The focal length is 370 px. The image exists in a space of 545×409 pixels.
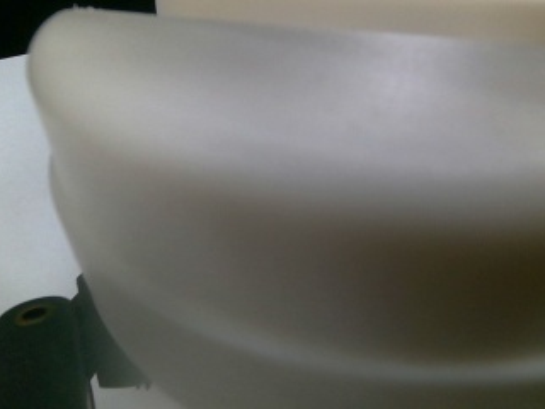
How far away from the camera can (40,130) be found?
0.856ft

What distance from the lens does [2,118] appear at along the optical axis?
27.3cm

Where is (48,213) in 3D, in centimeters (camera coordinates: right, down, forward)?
(-11.4, 0.5, 19.5)

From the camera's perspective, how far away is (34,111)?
0.282 metres

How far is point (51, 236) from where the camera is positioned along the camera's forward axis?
0.598ft

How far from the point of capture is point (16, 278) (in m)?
0.162

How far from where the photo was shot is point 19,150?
0.240 meters

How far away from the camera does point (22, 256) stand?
0.564ft

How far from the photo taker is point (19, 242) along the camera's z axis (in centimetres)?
17.8

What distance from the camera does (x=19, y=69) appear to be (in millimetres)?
351
